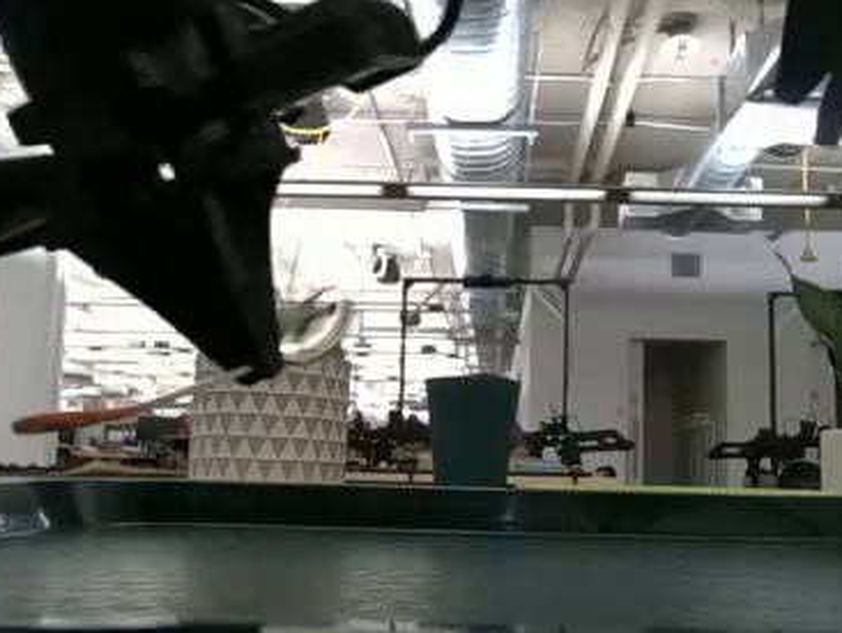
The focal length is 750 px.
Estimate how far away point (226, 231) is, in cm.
24.8
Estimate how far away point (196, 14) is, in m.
0.25
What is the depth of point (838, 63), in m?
0.33
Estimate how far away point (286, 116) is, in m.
0.31
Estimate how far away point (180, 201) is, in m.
0.22
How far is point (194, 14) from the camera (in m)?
0.25
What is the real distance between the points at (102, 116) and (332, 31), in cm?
10.6
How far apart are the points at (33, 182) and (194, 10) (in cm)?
7.8
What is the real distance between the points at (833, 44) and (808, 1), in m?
0.02
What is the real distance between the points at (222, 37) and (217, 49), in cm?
0.4
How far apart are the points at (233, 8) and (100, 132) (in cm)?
6.6
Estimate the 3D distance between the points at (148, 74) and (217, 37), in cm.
4.3
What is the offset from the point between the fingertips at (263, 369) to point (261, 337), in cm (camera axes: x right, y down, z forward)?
0.2, -1.1, -1.0
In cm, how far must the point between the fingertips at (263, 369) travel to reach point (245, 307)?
2.9
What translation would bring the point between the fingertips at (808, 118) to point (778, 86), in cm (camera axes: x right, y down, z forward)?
-2.1, -0.4, -2.2
